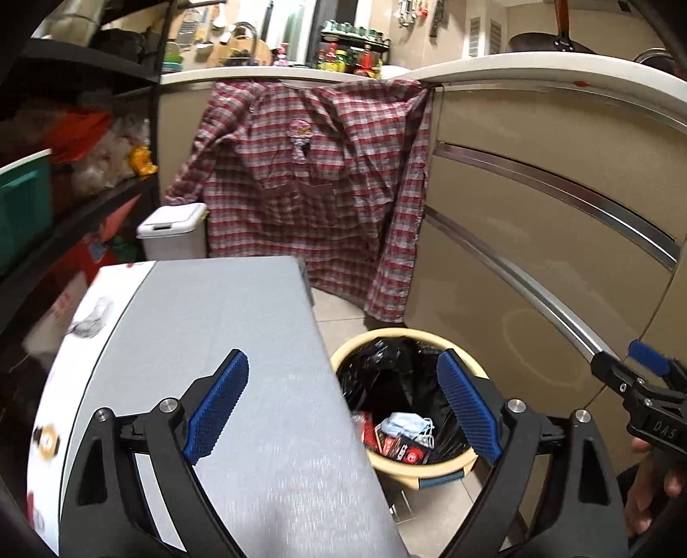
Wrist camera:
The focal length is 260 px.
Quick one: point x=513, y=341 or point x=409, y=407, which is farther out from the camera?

point x=409, y=407

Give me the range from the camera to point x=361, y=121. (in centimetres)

62.1 cm

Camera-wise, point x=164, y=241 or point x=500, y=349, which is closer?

point x=500, y=349

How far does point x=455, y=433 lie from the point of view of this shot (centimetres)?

39.4 cm

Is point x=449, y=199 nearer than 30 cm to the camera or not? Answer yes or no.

no

